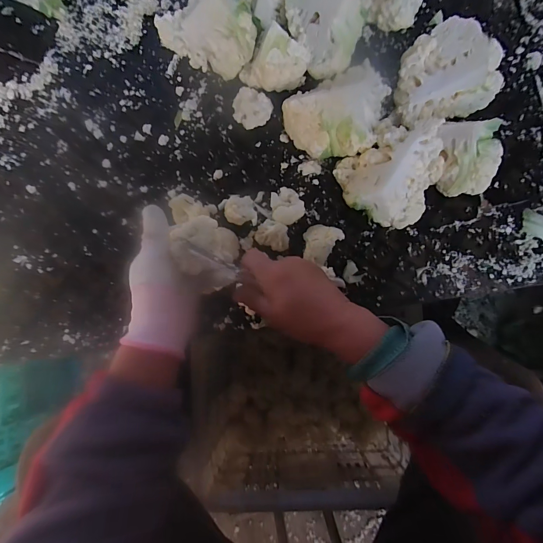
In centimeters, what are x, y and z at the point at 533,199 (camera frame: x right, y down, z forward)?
(36.1, -10.0, 45.3)

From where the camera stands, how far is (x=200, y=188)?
444 mm

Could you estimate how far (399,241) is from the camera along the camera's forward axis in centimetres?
43.9

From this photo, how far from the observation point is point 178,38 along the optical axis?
1.428 feet

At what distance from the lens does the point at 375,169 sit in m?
0.39

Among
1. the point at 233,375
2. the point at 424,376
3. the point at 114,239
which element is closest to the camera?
the point at 424,376

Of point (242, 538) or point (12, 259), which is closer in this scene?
point (12, 259)

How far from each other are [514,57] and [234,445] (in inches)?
31.84

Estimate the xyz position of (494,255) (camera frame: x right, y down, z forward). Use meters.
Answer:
(0.301, -0.022, 0.443)

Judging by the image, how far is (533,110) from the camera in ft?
1.54

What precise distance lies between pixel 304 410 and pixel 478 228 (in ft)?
1.57

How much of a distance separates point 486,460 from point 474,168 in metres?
0.31

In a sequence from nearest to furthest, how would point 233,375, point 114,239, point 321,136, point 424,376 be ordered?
point 424,376 → point 321,136 → point 114,239 → point 233,375

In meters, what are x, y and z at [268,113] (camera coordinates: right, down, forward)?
(-0.004, -0.213, 0.443)

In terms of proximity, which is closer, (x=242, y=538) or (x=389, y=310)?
(x=389, y=310)

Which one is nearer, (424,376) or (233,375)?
(424,376)

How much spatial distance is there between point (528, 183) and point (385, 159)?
0.23 meters

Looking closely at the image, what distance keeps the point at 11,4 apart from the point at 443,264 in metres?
0.73

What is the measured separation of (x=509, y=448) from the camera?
245mm

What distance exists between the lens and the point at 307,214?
442 mm

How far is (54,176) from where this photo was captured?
451 millimetres

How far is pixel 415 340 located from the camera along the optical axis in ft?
0.89

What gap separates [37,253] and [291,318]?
36.2cm
